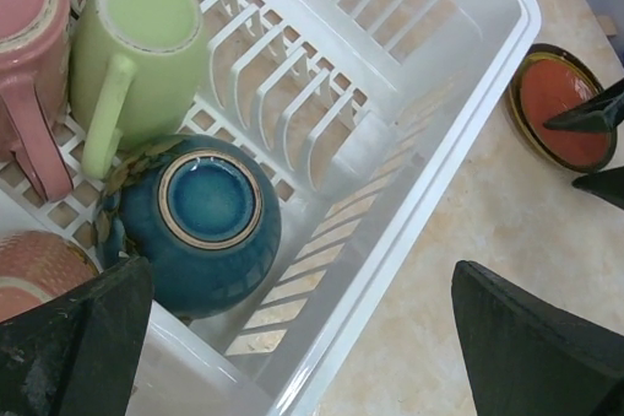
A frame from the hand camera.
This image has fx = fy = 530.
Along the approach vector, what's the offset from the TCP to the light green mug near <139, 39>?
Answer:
6.5 inches
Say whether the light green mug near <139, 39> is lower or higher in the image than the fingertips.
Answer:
higher
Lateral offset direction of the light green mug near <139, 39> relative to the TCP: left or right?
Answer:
left
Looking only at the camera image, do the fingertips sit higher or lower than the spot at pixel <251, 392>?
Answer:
higher
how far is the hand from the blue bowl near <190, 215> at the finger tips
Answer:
6.4 inches
